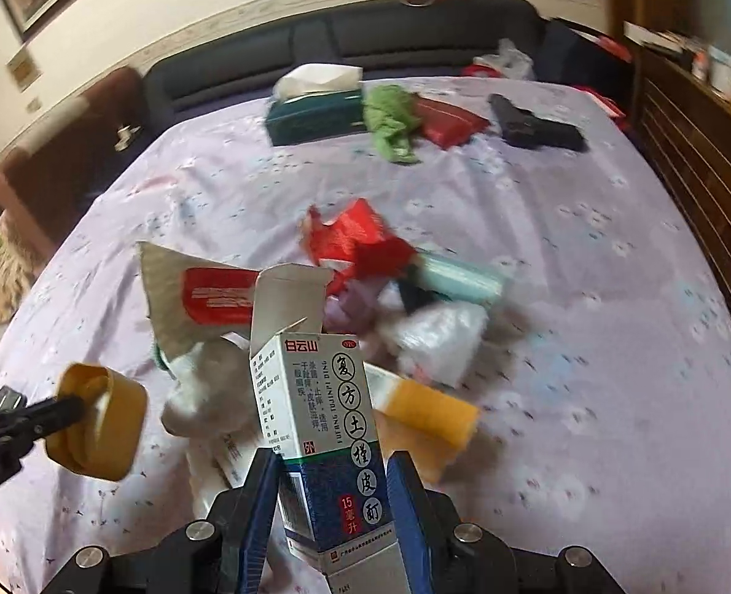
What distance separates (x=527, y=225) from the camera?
1.062 feet

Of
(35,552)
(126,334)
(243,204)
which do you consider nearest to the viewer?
(35,552)

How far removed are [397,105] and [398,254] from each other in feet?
0.985

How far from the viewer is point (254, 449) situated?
21.2cm

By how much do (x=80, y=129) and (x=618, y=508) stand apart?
2038 millimetres

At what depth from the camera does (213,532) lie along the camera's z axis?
0.198ft

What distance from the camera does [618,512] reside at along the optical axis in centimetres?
16.2

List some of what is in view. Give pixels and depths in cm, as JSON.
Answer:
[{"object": "red packet", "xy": [451, 119], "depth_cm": 45.3}, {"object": "green tissue box", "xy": [316, 110], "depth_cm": 47.4}, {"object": "blue-and-white medicine box", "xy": [331, 429], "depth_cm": 10.9}, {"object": "black toy pistol", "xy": [537, 125], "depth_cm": 42.3}, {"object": "green cloth", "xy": [389, 119], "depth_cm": 43.6}]

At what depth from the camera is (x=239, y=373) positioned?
0.700 feet

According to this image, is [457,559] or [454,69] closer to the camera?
[457,559]

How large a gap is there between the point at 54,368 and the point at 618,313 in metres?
0.555

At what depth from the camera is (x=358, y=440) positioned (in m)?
0.113

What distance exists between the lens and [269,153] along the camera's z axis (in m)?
0.500

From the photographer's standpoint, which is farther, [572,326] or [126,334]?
[126,334]

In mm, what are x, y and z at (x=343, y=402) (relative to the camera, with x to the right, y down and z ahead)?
(-7, 33, 116)

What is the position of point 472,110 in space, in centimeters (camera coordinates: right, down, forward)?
(16.5, -28.9, 51.1)

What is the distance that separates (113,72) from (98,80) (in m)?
0.089

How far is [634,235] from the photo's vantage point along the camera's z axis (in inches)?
11.99
